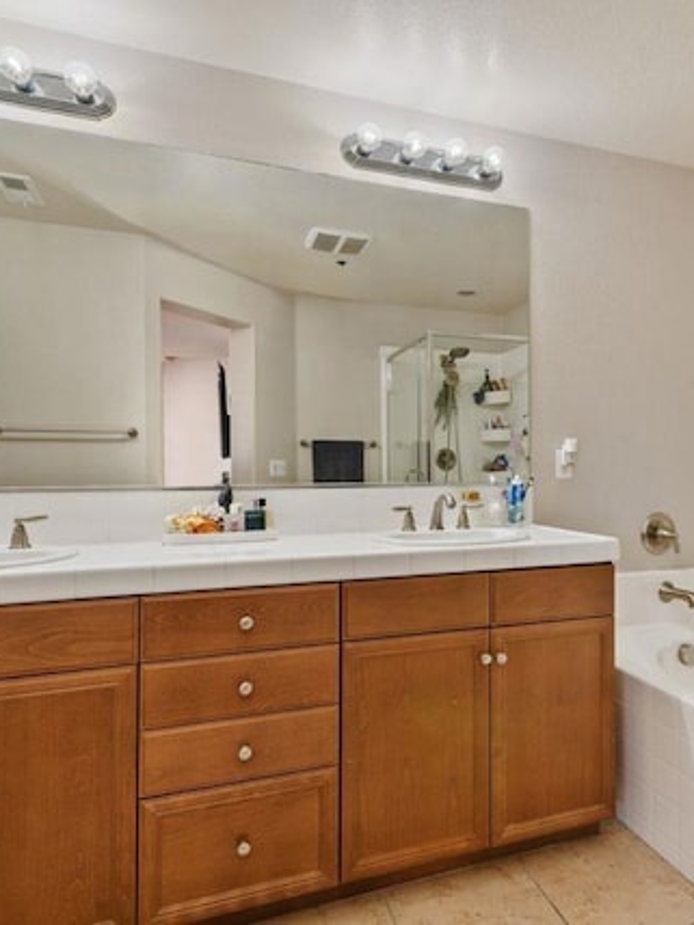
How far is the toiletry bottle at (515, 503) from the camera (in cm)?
229.1
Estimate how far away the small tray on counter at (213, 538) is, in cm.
187.6
